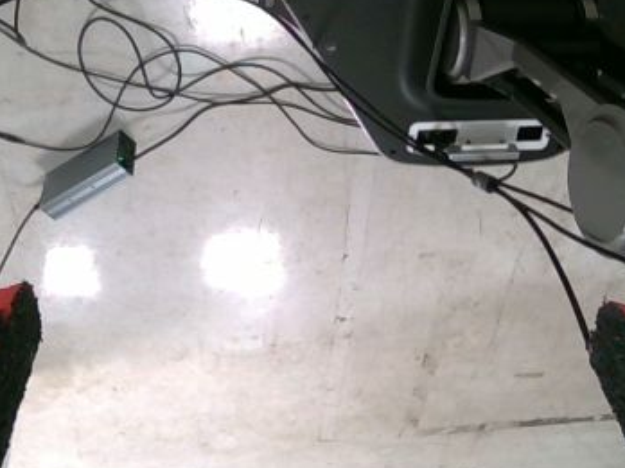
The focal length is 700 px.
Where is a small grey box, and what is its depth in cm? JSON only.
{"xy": [94, 169], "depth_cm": 136.8}
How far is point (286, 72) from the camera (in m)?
1.35
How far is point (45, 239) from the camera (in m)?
1.63
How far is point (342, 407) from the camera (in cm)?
225.2
